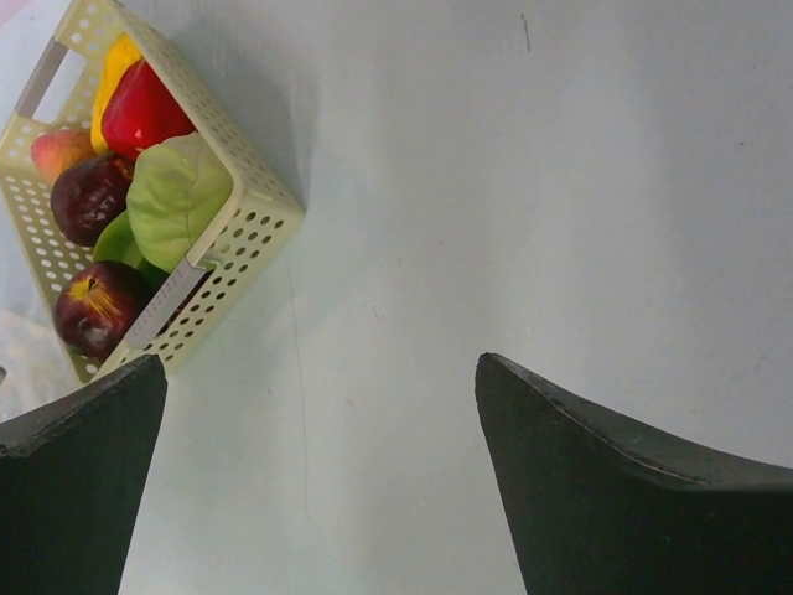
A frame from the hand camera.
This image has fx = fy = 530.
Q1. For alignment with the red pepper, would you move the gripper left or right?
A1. left

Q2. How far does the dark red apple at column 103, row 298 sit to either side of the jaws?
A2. 154 mm to the left

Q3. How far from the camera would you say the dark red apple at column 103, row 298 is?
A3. 376 mm

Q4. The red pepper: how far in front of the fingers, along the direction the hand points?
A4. 294 mm

